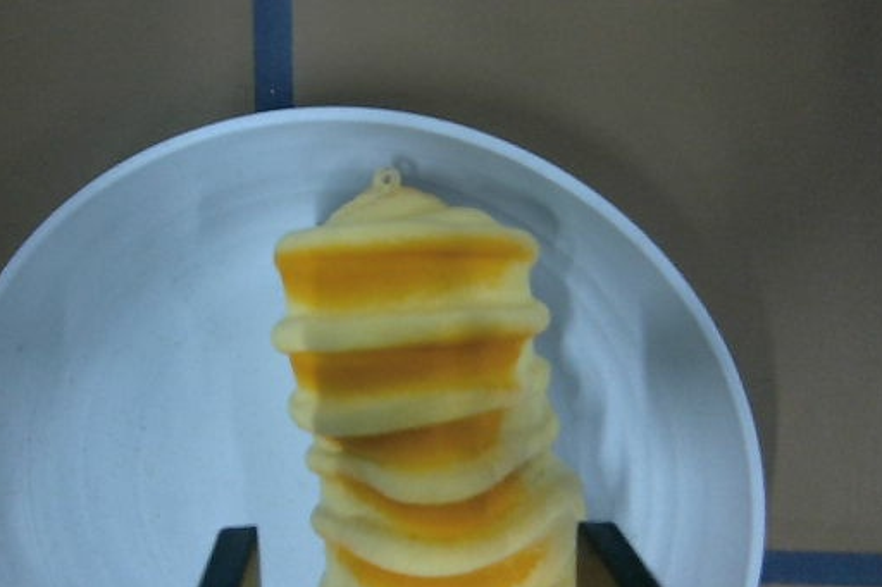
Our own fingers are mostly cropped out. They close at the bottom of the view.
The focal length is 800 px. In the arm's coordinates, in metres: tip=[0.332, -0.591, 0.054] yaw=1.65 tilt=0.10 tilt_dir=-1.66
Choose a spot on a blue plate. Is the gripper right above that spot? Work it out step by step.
Blue plate: at (95, 429)
Going straight down, the gripper lands at: (417, 544)
Gap right in the image: about -0.089 m
Gap up in the image: about 0.012 m
Image right, in the arm's axes = (cos(yaw), sin(yaw)) = (cos(1.65), sin(1.65)) = (-0.079, 0.997)
Image up, in the arm's axes = (-sin(yaw), cos(yaw)) = (-0.997, -0.079)
Move = gap right * image right + gap up * image up = -0.089 * (-0.079, 0.997) + 0.012 * (-0.997, -0.079) = (-0.005, -0.090) m
New position = tip + move = (0.332, -0.591) + (-0.005, -0.090) = (0.327, -0.681) m
Distance to move = sqrt((-0.005)^2 + (-0.090)^2) = 0.090 m
Lined up (within 0.02 m)? 0.090 >= 0.02, so no
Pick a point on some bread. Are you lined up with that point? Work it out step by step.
Bread: at (412, 381)
Going straight down, the gripper lands at: (417, 544)
Gap right in the image: about 0.000 m
Gap up in the image: about 0.035 m
Image right, in the arm's axes = (cos(yaw), sin(yaw)) = (cos(1.65), sin(1.65)) = (-0.079, 0.997)
Image up, in the arm's axes = (-sin(yaw), cos(yaw)) = (-0.997, -0.079)
Move = gap right * image right + gap up * image up = 0.000 * (-0.079, 0.997) + 0.035 * (-0.997, -0.079) = (-0.035, -0.003) m
New position = tip + move = (0.332, -0.591) + (-0.035, -0.003) = (0.297, -0.594) m
Distance to move = sqrt((-0.035)^2 + (-0.003)^2) = 0.035 m
Lined up (within 0.02 m)? 0.035 >= 0.02, so no
